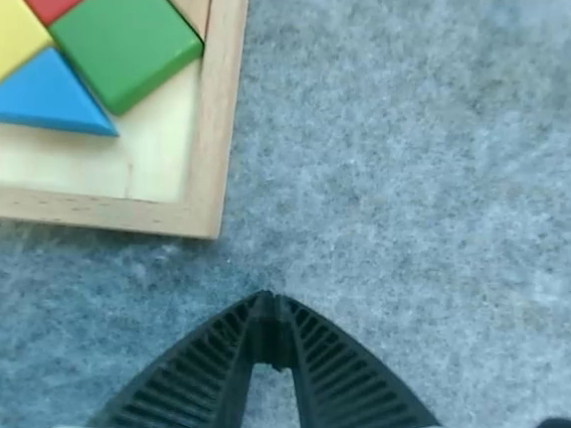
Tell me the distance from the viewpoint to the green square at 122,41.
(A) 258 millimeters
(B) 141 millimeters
B
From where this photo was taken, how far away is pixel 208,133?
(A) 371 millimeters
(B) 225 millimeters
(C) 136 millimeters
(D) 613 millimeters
C
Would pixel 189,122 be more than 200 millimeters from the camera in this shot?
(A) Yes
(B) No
B
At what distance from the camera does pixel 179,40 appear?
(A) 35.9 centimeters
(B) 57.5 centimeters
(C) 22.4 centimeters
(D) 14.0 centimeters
D
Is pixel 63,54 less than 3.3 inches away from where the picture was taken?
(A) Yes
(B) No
B
